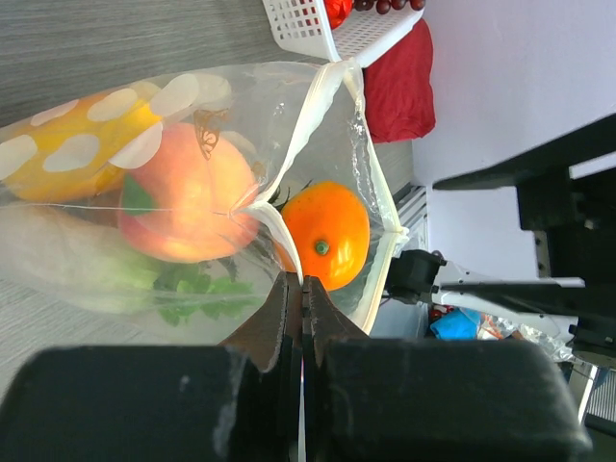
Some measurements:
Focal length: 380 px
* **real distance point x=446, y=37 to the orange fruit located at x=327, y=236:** 28.1 inches
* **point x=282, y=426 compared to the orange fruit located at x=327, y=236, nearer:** point x=282, y=426
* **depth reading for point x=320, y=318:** 3.7 inches
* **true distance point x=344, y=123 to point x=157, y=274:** 5.2 inches
